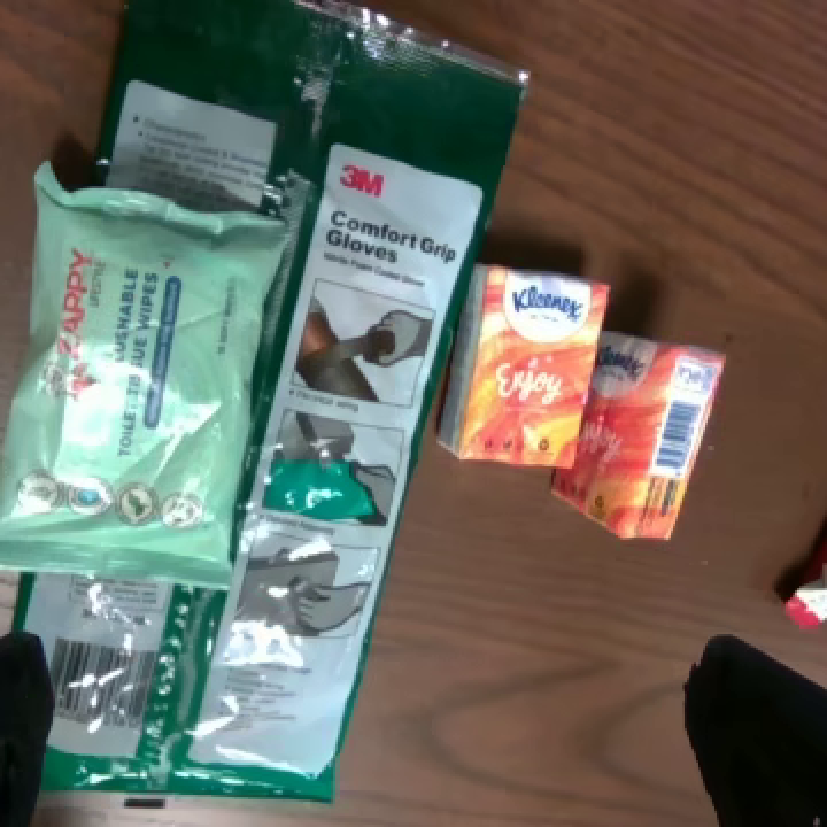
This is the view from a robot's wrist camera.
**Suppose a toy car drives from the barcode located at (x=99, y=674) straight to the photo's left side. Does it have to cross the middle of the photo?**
no

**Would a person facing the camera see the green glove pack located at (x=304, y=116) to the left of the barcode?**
yes

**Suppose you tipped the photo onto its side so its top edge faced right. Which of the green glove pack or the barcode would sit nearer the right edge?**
the green glove pack

